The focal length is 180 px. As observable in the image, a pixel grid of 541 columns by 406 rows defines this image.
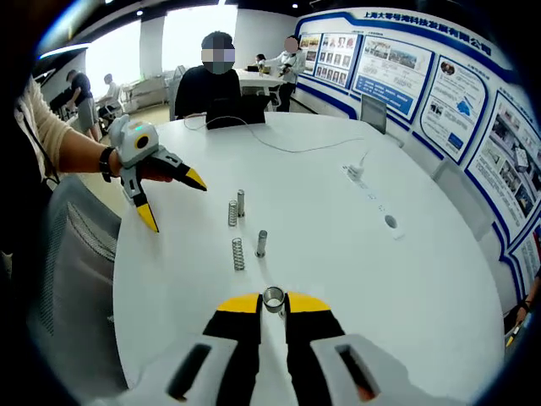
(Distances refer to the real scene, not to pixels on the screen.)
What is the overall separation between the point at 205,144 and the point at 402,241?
59.3cm

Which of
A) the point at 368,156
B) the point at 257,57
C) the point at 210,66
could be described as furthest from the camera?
the point at 257,57

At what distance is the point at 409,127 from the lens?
145.3 cm

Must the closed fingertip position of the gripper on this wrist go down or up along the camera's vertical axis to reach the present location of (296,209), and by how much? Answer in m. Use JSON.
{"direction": "up", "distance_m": 0.061}

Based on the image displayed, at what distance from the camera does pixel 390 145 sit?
2.487ft

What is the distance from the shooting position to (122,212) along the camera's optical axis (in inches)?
11.09

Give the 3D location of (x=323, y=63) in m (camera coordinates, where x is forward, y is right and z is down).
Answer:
(2.415, 0.925, -2.716)

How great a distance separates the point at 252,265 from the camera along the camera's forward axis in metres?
0.26

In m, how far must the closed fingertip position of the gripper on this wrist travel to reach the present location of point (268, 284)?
0.13

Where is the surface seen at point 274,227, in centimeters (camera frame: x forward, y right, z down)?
(31.5, 0.1, 3.4)

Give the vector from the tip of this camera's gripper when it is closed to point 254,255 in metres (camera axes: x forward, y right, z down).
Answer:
(0.148, -0.034, 0.012)

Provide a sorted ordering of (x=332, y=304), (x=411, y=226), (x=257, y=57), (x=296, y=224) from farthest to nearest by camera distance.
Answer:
(x=257, y=57) > (x=411, y=226) > (x=296, y=224) > (x=332, y=304)

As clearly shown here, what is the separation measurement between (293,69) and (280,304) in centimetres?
253.4

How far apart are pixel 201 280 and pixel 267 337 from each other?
0.12 metres

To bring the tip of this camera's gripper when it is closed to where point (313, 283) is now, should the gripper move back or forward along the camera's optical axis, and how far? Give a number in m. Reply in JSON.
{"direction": "forward", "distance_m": 0.128}

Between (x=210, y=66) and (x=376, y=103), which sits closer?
(x=210, y=66)

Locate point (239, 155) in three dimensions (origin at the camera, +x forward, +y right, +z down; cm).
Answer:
(46.0, -9.3, -14.5)

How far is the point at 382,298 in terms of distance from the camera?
23.9 cm

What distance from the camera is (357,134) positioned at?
728 millimetres

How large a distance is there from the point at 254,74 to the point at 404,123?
2.19 meters

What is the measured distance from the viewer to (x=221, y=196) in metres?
0.35

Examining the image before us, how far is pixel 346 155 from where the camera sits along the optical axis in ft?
1.80

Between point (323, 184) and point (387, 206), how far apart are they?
0.622 feet

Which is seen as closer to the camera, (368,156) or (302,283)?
(302,283)

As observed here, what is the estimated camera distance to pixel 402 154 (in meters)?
0.72

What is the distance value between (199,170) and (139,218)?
18.6 cm
